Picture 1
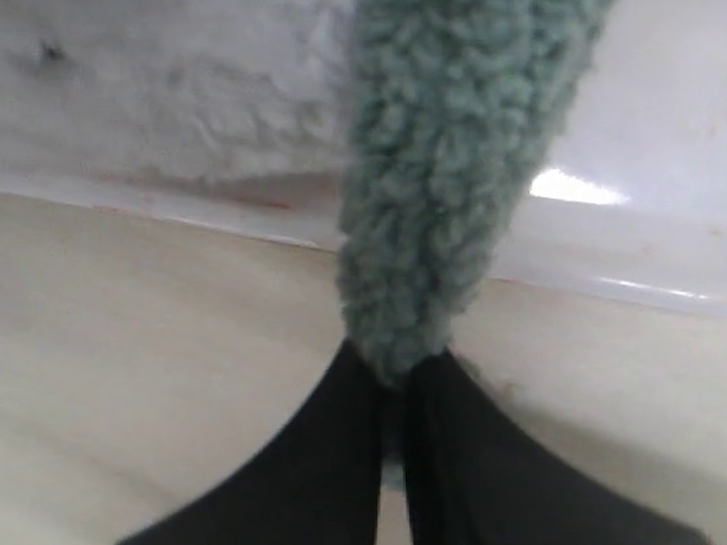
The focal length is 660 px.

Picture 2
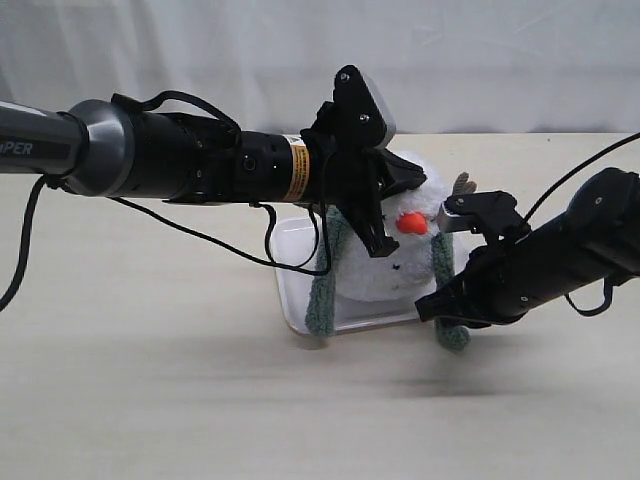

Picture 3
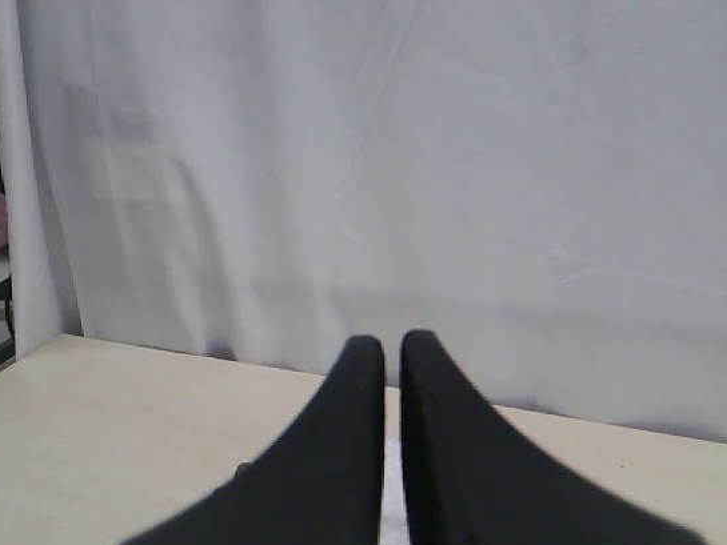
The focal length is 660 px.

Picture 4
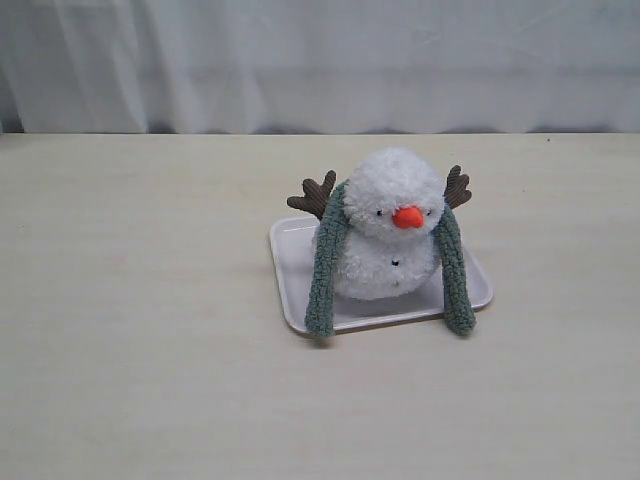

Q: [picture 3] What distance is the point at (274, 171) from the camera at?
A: The depth is 28.9 inches.
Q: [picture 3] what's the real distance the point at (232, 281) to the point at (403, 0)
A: Roughly 15.4 inches.
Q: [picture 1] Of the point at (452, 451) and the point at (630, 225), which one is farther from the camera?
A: It's the point at (630, 225).
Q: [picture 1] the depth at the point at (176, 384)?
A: About 7.4 inches from the camera.
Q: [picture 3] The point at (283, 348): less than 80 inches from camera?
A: yes
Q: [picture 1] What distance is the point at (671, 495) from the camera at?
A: The camera is 6.6 inches from the point at (671, 495).
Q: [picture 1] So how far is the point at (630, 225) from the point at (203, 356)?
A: They're about 4.7 inches apart.
